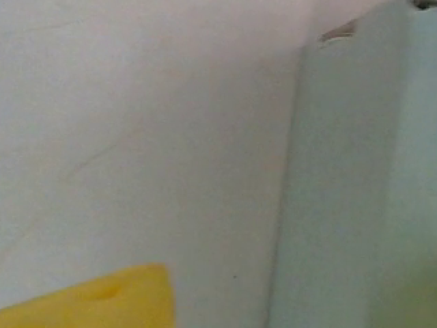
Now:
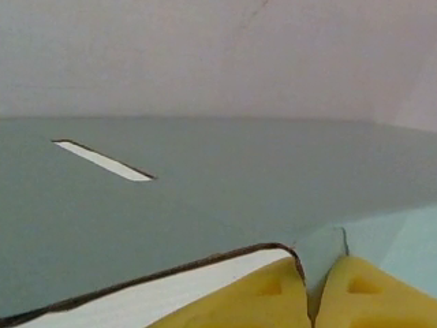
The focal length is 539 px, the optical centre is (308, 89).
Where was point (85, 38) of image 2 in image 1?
out of view
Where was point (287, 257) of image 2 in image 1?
moved
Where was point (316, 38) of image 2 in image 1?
out of view
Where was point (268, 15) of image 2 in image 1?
out of view
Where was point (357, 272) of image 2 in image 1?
moved
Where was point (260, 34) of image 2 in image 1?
out of view
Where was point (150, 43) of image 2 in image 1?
out of view
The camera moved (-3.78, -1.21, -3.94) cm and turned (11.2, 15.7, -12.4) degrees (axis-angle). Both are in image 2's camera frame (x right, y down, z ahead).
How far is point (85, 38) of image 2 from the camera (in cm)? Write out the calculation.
Match in image 1: out of view, so can't triangulate
Depth by eye ≈ 19.5 cm
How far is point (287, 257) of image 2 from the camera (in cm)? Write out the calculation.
Match in image 1: it moved, so can't triangulate
Depth by eye ≈ 8.9 cm
